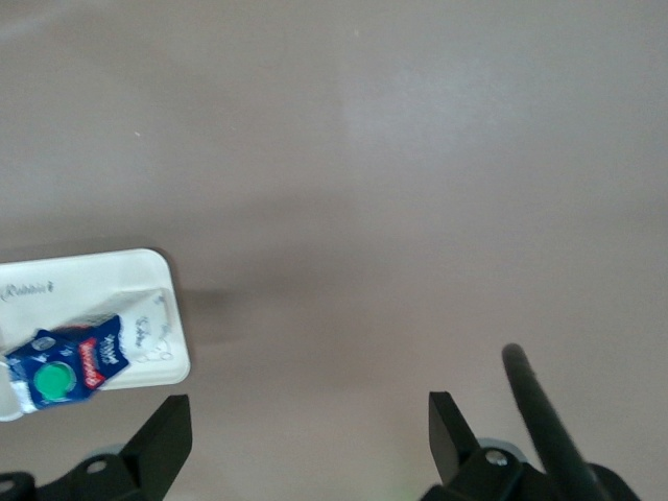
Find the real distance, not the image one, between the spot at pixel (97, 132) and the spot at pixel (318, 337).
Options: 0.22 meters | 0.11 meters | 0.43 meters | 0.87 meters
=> 0.43 meters
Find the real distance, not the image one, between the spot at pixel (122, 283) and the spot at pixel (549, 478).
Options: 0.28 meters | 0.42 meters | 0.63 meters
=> 0.63 meters
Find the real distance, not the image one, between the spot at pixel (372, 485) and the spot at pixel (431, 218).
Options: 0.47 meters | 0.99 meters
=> 0.47 meters
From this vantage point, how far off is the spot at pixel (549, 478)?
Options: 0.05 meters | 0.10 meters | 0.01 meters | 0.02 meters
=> 0.10 meters
